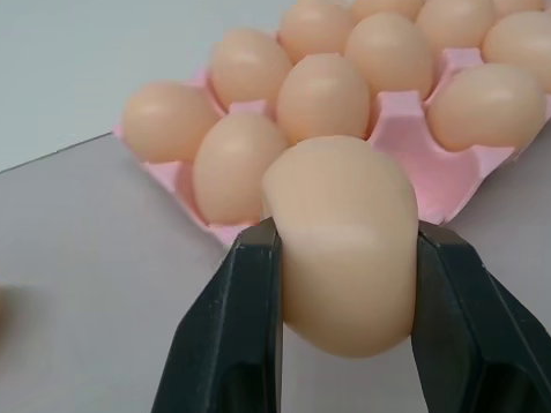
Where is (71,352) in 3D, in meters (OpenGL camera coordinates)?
(-0.074, -0.053, -0.166)

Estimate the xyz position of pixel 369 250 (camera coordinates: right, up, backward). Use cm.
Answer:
(1.8, -0.8, -8.5)

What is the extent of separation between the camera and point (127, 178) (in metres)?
0.225

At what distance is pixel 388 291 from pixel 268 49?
155 mm

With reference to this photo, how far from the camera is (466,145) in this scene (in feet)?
0.582

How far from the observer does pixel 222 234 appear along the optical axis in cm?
15.8

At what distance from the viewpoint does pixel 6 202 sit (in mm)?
221

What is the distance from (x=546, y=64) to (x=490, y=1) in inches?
2.04

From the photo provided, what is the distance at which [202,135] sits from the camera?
0.189m

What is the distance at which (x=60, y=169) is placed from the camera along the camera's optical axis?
23.5cm

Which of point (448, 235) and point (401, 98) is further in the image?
point (401, 98)

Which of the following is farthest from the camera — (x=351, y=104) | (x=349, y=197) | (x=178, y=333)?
(x=351, y=104)

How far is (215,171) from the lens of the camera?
6.48 inches

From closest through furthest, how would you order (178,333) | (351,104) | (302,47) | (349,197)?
(178,333), (349,197), (351,104), (302,47)

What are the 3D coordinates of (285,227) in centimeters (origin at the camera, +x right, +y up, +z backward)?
(0.2, -0.4, -9.1)

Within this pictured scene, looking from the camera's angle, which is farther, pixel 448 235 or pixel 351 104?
pixel 351 104

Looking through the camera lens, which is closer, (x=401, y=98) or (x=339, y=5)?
(x=401, y=98)

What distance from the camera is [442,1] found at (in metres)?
0.220

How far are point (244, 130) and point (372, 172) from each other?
0.251ft

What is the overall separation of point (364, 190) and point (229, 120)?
3.44 inches

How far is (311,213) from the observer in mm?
91

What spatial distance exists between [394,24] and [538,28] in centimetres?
6.3
